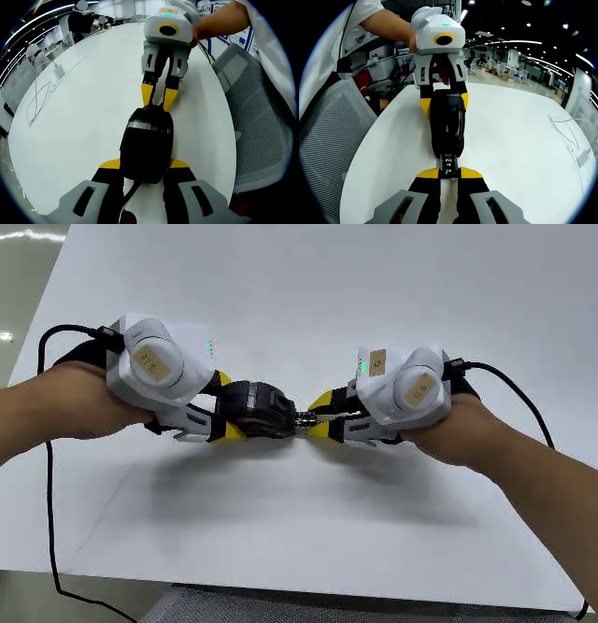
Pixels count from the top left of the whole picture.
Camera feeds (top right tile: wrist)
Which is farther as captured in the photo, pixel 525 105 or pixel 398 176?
pixel 525 105

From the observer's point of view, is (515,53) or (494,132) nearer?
(494,132)

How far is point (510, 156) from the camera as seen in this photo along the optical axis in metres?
0.146

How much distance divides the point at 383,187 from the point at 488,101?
0.357 m

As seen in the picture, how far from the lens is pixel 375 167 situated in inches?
4.76

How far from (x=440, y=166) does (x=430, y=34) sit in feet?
0.605

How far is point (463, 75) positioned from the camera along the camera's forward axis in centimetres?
16.8

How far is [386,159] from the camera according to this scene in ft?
0.462

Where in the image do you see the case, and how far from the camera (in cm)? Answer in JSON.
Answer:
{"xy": [447, 122], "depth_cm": 12.6}

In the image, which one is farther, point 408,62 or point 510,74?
point 510,74

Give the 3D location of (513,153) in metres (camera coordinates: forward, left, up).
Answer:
(0.150, -0.120, -0.066)

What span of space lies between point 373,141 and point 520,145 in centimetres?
31.9

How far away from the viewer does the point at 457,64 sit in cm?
16.0

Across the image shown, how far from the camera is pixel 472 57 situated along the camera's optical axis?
4371mm

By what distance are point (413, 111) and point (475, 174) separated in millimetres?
236

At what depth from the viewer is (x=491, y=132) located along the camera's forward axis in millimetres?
196

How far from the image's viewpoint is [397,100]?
12.85 inches

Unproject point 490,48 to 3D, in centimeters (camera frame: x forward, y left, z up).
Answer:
(404.8, -220.9, 380.5)
